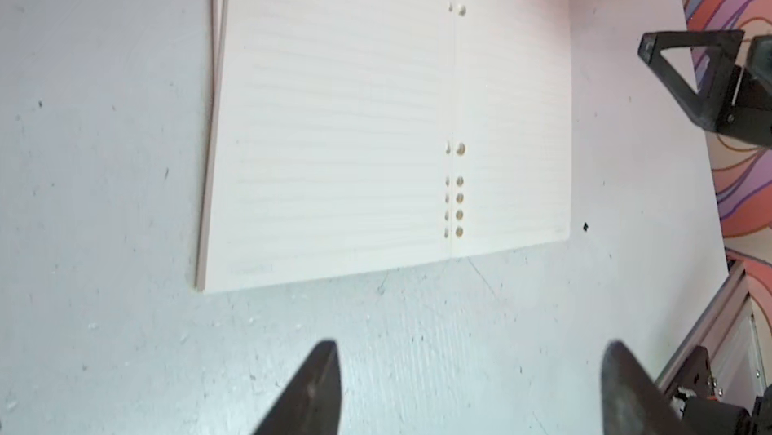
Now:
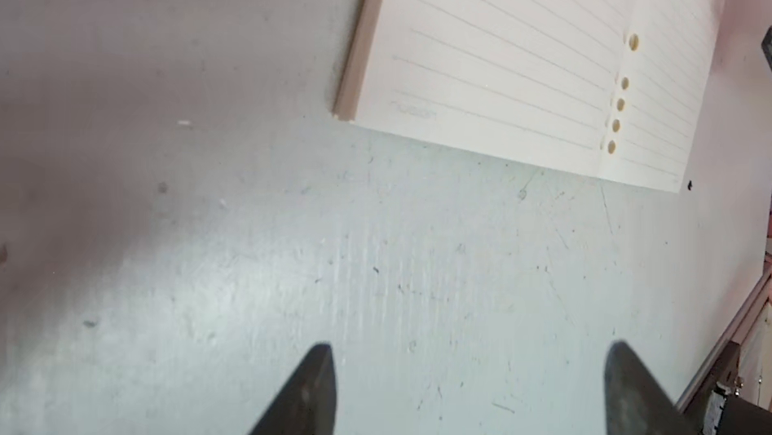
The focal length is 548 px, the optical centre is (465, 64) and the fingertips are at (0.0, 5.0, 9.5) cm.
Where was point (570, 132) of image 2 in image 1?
[406, 237]
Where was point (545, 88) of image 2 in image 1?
[373, 214]
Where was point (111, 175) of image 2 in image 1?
[51, 369]
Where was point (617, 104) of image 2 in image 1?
[455, 199]
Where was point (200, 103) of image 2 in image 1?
[99, 312]
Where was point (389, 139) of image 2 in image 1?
[240, 291]
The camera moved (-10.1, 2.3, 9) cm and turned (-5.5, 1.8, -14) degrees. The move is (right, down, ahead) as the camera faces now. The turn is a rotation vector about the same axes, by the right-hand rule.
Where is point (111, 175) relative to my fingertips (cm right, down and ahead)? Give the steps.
Match in image 1: (51, 369)
Lens distortion: small
With the camera's turn undone = (51, 369) rotated by (5.5, -1.8, 14) degrees = (-15, 203)
Disparity in x = -15 - 111 = -126 px
Pixels from centre = -15 - 465 = -480 px
Depth = (focal length * move right - pixels from centre * move ahead) / disparity = (548 * (-10.1) - (-480) * 9) / (-126) = (-5534.8 - (-4320)) / (-126) = -1214.8 / (-126) = 9.6 cm
Right of the camera = (x - centre x) * depth / focal length = (111 - 465) * 9.6 / 548 = -6.2 cm
Down from the camera = (y - centre y) * depth / focal length = (175 - 64) * 9.6 / 548 = 1.9 cm
From the fingertips = (right, down, depth) - fingertips = (-6.2, 1.9, 9.6) - (0.0, 5.0, 9.5) = (-6.2, -3.1, 0.1) cm
If I closed now, would that point be between the fingertips? no
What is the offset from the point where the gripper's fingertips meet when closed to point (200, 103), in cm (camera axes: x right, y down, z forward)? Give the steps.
Match in image 1: (99, 312)
Lens distortion: small
With the camera's turn undone = (99, 312) rotated by (5.5, -1.8, 14) degrees = (42, 161)
Disparity in x = 42 - 200 = -158 px
Pixels from centre = 42 - 465 = -423 px
Depth = (focal length * move right - pixels from centre * move ahead) / disparity = (548 * (-10.1) - (-423) * 9) / (-158) = (-5534.8 - (-3807)) / (-158) = -1727.8 / (-158) = 10.9 cm
Right of the camera = (x - centre x) * depth / focal length = (200 - 465) * 10.9 / 548 = -5.3 cm
Down from the camera = (y - centre y) * depth / focal length = (103 - 64) * 10.9 / 548 = 0.8 cm
From the fingertips = (right, down, depth) - fingertips = (-5.3, 0.8, 10.9) - (0.0, 5.0, 9.5) = (-5.3, -4.2, 1.4) cm
If I closed now, would that point be between the fingertips? no
